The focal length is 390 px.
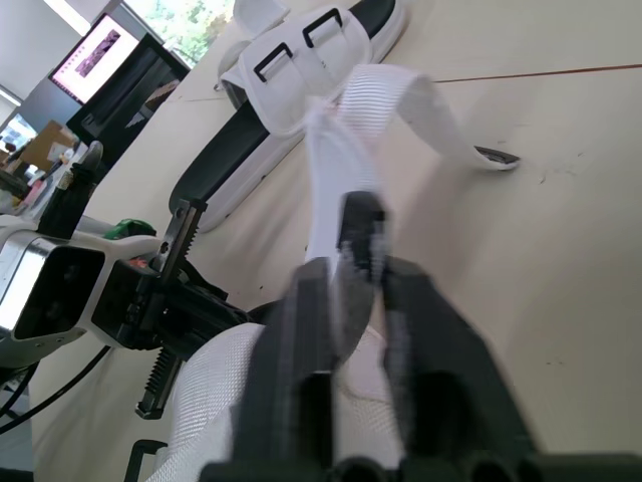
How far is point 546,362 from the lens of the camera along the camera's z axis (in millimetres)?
134

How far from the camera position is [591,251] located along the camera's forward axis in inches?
5.70

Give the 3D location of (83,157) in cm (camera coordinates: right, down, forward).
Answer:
(-10.8, -4.0, 17.6)

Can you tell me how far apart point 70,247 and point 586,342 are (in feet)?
0.65

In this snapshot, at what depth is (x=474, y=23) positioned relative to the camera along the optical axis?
26.8 centimetres

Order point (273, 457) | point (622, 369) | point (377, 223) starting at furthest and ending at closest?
point (622, 369)
point (377, 223)
point (273, 457)

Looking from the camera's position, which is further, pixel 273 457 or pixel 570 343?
pixel 570 343

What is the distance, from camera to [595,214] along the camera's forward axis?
15.1cm

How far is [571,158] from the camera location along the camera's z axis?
17.0 centimetres

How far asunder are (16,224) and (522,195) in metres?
0.21

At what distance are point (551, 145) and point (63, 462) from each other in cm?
37.2

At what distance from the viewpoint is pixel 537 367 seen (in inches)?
5.29

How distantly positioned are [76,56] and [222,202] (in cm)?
152.8

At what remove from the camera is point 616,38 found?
0.19 metres

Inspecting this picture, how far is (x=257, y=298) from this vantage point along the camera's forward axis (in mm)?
247

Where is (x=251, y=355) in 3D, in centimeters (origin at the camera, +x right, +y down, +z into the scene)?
(-1.4, 2.1, 7.6)

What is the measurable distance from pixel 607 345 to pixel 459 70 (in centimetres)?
19.0

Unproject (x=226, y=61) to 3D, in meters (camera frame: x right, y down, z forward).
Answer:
(-0.091, -0.171, 0.363)

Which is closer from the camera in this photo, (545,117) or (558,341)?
(558,341)

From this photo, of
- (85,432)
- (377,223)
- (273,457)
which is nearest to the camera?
(273,457)

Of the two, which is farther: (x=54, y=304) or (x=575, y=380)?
(x=54, y=304)

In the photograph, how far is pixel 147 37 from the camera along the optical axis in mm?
1201

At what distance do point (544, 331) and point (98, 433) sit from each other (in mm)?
293
